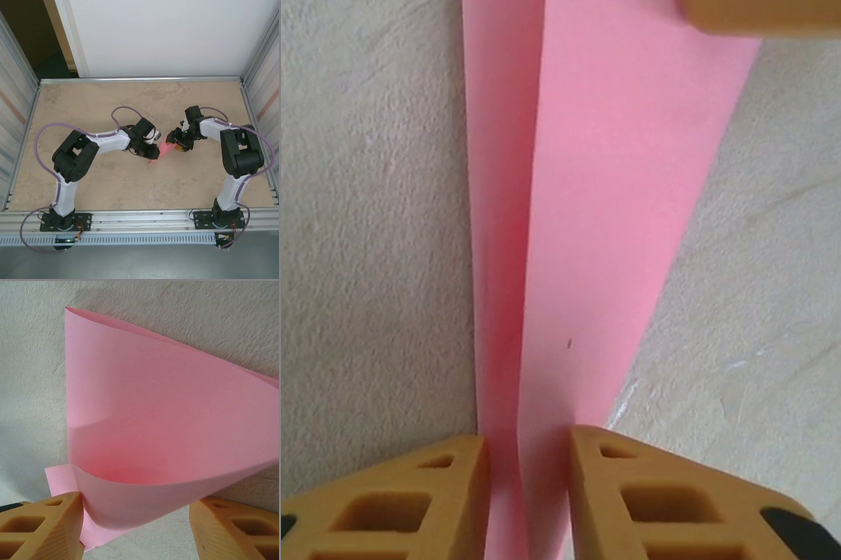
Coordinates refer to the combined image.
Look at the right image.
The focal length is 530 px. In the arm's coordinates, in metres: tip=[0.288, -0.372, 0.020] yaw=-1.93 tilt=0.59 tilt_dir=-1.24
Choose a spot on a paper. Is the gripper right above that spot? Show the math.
Paper: pixel (603, 181)
Going straight down, the gripper lands at: (522, 450)
Error right in the image ≈ 0.013 m
Error up in the image ≈ 0.049 m
Image right, in the arm's axes = (cos(yaw), sin(yaw)) = (cos(-1.93), sin(-1.93)) = (-0.352, -0.936)
Image up, in the arm's axes = (-sin(yaw), cos(yaw)) = (0.936, -0.352)
Move = error right * image right + error up * image up = 0.013 * (-0.352, -0.936) + 0.049 * (0.936, -0.352) = (0.041, -0.029) m
Target = tip + move = (0.288, -0.372) + (0.041, -0.029) = (0.329, -0.401) m
Length of the move = sqrt(0.041^2 + (-0.029)^2) = 0.050 m
Lined up (within 0.02 m)? 0.050 >= 0.02, so no
